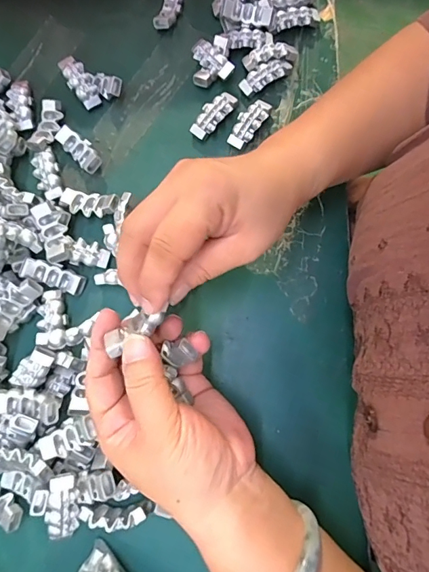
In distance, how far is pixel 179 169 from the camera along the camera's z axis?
223mm

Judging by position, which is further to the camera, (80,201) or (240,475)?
(80,201)

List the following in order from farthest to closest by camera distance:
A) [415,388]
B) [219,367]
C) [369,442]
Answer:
[219,367] > [369,442] > [415,388]

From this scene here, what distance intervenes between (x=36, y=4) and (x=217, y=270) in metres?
0.34

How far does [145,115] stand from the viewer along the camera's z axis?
14.09 inches

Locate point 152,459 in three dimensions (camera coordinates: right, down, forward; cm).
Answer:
(-3.1, 8.7, 22.6)

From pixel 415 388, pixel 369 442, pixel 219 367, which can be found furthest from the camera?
pixel 219 367

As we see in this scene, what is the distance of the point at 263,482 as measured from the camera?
253mm

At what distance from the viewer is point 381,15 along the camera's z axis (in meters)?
1.12

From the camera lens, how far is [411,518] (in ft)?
0.64

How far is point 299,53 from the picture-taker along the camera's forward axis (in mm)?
351

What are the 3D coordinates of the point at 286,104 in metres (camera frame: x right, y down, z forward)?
(0.063, -0.160, 0.349)

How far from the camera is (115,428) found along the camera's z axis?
24.9 cm

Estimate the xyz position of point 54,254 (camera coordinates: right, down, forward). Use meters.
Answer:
(-0.118, -0.025, 0.315)

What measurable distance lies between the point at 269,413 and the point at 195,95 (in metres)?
0.27

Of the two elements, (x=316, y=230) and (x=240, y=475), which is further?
(x=316, y=230)

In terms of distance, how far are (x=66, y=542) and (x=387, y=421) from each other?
0.756ft

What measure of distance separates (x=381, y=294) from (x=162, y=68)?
283 mm

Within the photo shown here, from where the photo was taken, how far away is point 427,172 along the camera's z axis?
213 mm

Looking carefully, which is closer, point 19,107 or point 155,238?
point 155,238

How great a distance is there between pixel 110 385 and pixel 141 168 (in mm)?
182

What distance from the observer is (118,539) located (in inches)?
12.17

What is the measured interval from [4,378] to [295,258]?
0.778 feet
